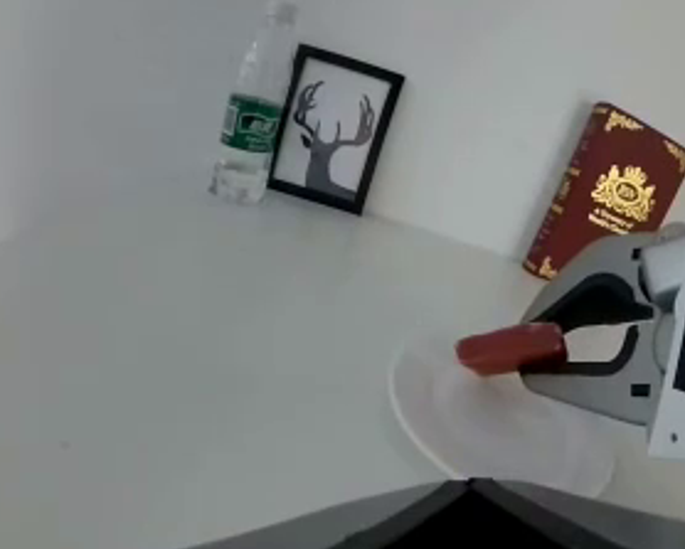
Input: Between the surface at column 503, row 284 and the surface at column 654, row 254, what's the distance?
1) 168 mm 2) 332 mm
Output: 2
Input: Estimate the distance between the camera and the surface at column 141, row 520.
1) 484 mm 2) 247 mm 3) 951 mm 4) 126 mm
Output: 4
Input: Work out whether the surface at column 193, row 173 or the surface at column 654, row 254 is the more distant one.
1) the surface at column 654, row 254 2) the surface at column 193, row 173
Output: 2
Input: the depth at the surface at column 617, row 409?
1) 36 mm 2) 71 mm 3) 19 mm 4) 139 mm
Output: 4
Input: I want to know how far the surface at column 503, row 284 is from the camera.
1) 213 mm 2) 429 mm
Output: 2
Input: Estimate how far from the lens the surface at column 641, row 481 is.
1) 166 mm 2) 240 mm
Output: 1
